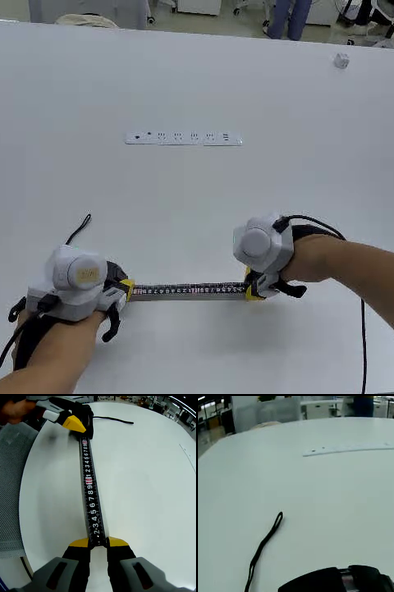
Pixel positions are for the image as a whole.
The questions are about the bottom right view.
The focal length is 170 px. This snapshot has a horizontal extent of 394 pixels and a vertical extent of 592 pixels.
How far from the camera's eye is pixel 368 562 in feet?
0.529

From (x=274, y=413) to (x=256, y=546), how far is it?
1054mm

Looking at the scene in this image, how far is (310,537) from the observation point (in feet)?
0.682

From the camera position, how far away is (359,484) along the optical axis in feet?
0.962

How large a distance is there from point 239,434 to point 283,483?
71.5cm

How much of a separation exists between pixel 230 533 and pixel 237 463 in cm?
29.3

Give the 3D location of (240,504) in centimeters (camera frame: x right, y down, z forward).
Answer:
(-10.1, 1.6, 29.8)

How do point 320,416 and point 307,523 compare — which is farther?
point 320,416

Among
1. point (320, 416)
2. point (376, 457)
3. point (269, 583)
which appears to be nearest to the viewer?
point (269, 583)

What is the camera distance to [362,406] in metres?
2.461

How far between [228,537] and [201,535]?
6.3 cm

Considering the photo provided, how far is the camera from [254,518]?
0.258m

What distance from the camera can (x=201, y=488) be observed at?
398mm

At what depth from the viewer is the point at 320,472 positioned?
349mm

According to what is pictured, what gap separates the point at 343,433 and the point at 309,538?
1.733 ft

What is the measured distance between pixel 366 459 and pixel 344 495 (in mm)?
170

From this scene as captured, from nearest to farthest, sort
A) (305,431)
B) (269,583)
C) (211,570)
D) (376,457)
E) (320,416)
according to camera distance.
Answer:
(269,583), (211,570), (376,457), (305,431), (320,416)

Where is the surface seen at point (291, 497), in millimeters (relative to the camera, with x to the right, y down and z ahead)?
(-8, 5, 289)

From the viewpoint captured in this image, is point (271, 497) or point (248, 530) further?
point (271, 497)

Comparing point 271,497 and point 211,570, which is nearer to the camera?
point 211,570

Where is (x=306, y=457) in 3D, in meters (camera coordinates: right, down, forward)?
(0.024, -0.091, 0.428)

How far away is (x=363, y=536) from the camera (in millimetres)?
193

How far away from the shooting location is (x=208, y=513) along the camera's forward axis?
0.974 feet
